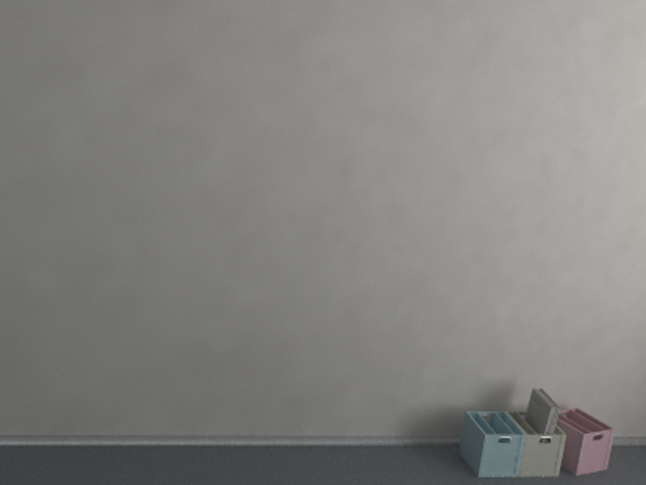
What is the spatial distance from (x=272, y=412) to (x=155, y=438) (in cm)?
49

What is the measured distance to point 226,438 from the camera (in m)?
5.73

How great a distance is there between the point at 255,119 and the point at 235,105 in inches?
3.8

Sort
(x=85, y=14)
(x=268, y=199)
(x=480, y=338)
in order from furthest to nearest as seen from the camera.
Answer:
(x=480, y=338) → (x=268, y=199) → (x=85, y=14)

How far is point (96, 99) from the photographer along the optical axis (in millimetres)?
5221

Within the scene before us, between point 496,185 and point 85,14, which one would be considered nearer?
point 85,14

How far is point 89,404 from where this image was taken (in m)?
5.56

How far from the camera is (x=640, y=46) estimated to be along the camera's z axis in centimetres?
568

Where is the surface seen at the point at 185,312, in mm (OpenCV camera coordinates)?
(-542, 278, 5545)

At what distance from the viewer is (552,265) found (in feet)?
19.3

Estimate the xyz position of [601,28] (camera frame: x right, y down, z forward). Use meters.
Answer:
(1.13, -0.86, 5.62)

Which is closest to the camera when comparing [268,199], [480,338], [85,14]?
[85,14]

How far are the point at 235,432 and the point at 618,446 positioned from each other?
1.76 m

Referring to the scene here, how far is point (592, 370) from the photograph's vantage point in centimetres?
608

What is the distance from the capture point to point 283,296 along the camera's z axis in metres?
5.63

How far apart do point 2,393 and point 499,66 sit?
2.34 m

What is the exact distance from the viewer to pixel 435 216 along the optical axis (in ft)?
18.6

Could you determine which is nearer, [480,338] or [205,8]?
[205,8]

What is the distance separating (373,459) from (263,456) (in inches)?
18.2

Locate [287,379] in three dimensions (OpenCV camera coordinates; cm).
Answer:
(-15, 57, 574)

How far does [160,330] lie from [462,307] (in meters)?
1.27

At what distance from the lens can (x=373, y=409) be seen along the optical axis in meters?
5.88

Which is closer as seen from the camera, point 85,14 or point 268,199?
point 85,14
